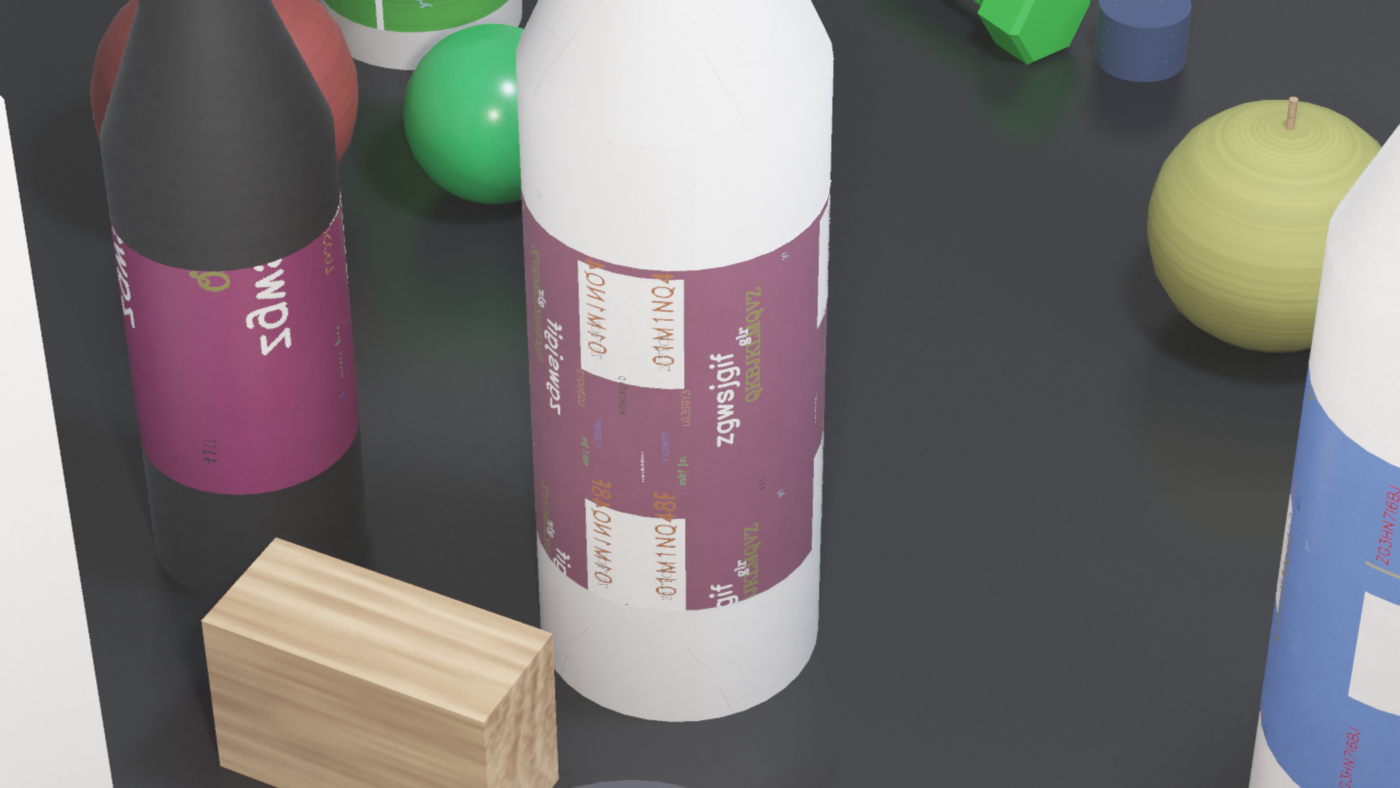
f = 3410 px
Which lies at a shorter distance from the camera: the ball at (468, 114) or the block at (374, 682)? The block
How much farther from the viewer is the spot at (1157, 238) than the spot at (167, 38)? 16.5 cm
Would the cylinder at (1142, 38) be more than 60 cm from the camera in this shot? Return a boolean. True
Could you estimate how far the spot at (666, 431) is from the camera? 84.0 cm
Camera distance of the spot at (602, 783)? 73.3 cm
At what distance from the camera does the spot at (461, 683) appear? 84.1 cm
